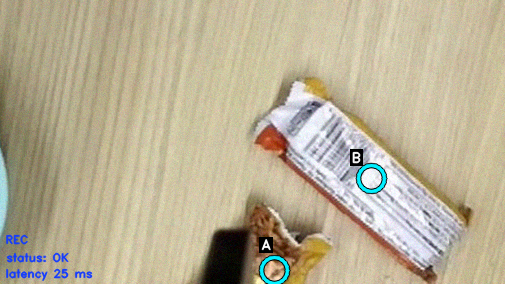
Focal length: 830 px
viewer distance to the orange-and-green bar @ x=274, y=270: 0.415 m
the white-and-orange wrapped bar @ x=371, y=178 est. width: 0.038 m
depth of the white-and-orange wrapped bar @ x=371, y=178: 0.417 m
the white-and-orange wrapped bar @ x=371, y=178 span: 0.116 m
